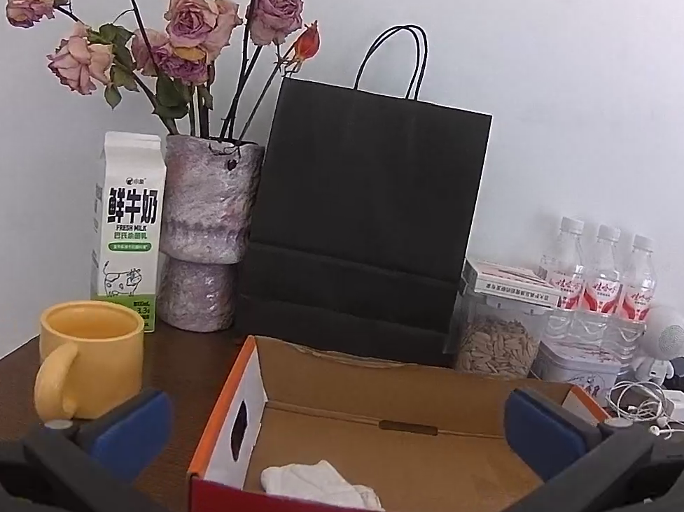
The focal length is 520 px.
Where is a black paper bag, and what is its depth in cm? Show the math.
Position in the image: (363, 222)
Endpoints: (262, 168), (474, 205)
Size in the image = sqrt((474 - 262)^2 + (205 - 168)^2) = 215 px
Physical size ≈ 25.2 cm
Distance from the camera = focal length * physical size / size in the image = 520 * 25.2 / 215 = 60.9 cm
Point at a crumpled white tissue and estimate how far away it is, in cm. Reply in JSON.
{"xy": [320, 486], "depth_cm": 36.5}
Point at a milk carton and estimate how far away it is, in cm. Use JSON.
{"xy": [129, 226], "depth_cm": 56.5}
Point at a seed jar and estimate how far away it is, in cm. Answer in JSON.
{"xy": [496, 345], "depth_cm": 61.9}
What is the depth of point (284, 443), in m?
0.432
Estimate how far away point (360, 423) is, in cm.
49.1
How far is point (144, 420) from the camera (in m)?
0.118
